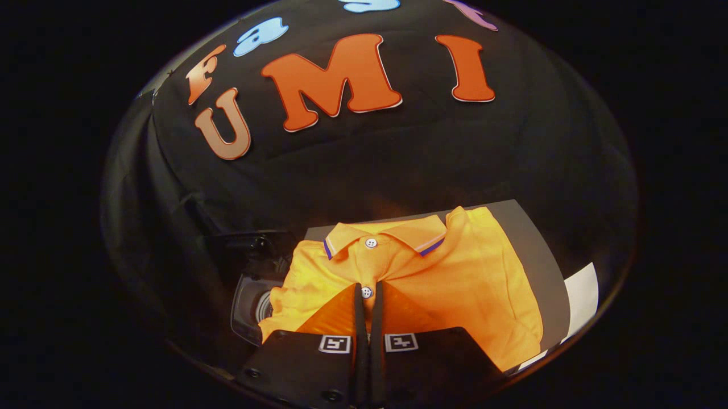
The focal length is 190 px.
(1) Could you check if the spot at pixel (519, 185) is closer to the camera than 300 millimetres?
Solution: No
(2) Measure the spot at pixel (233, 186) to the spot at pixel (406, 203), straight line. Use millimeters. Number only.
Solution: 784
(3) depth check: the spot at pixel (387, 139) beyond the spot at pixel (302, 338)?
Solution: Yes
